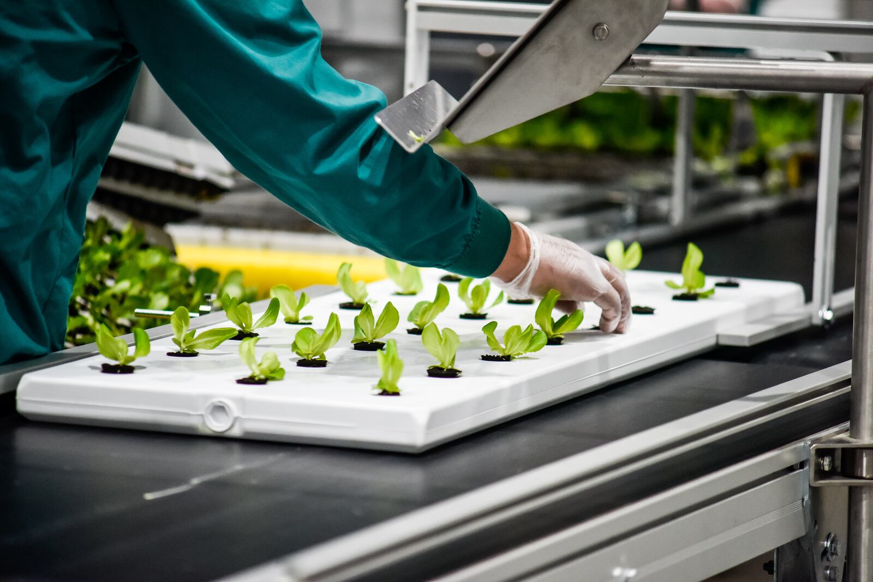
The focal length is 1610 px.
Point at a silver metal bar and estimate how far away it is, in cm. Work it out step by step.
Pixel: (827, 209)
Opposite edges: (820, 324), (833, 95)
Size in the image = sqrt((833 - 820)^2 + (324 - 95)^2) = 229 px
True size: about 38.6 cm
Depth = focal length * true size / size in the image = 1610 * 38.6 / 229 = 271.4 cm
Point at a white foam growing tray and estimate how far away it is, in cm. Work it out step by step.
Pixel: (353, 375)
Opposite edges: (24, 412), (800, 302)
Size in the image = sqrt((800 - 24)^2 + (412 - 302)^2) = 784 px
True size: about 98.6 cm
Depth = focal length * true size / size in the image = 1610 * 98.6 / 784 = 202.5 cm
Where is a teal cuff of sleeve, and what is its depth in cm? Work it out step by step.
Pixel: (484, 244)
Opposite edges: (469, 276), (498, 210)
Size in the image = sqrt((498 - 469)^2 + (276 - 210)^2) = 72 px
True size: about 9.7 cm
Depth = focal length * true size / size in the image = 1610 * 9.7 / 72 = 216.9 cm
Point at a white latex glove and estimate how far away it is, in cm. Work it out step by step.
Pixel: (572, 280)
Opposite edges: (528, 259), (629, 306)
Size in the image = sqrt((629 - 528)^2 + (306 - 259)^2) = 111 px
True size: about 15.6 cm
Depth = focal length * true size / size in the image = 1610 * 15.6 / 111 = 226.3 cm
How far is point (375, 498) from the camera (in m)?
1.784
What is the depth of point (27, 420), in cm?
207.1
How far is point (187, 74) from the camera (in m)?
2.030
